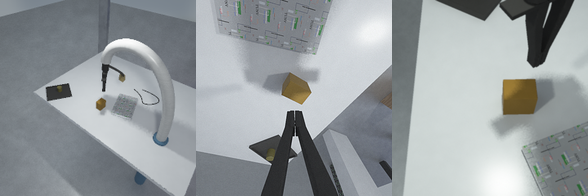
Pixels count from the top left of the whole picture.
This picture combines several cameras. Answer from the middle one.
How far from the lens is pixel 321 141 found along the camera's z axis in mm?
1590

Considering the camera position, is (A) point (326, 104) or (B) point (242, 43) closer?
(B) point (242, 43)

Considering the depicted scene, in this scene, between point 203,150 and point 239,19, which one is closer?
point 239,19

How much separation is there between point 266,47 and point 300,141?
0.22 metres

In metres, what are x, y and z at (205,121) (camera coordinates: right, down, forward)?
(-0.323, 0.086, 0.344)

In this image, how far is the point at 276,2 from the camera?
176 mm

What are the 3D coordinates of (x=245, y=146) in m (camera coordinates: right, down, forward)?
(-0.226, 0.222, 0.436)

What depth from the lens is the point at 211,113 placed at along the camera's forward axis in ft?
1.07

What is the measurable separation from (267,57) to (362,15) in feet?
0.77

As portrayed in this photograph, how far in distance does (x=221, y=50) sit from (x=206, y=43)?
1.23 inches

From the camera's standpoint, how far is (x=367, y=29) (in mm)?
220

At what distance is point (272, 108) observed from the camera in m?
0.33

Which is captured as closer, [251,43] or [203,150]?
[251,43]

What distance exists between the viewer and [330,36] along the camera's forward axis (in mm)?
224

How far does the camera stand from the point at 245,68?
0.25m

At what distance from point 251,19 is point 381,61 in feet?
1.12

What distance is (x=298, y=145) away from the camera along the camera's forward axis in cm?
45.6

